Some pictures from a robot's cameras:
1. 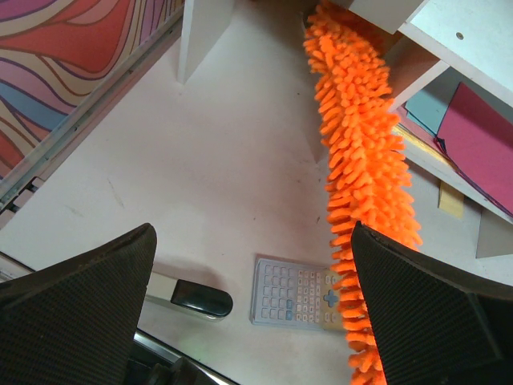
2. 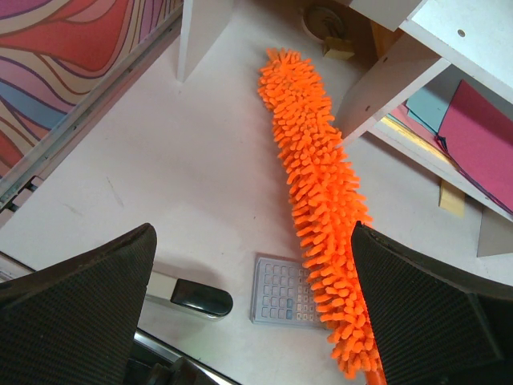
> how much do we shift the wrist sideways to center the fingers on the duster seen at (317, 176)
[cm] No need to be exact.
7 cm to the right
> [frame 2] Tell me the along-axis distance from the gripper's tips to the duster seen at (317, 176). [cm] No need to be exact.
roughly 17 cm
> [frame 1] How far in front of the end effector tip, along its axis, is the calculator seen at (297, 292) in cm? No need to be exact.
roughly 8 cm
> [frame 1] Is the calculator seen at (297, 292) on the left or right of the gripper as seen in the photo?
right
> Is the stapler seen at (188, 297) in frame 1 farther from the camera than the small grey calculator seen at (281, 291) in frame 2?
no
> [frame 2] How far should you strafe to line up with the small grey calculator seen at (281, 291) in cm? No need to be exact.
3 cm to the right
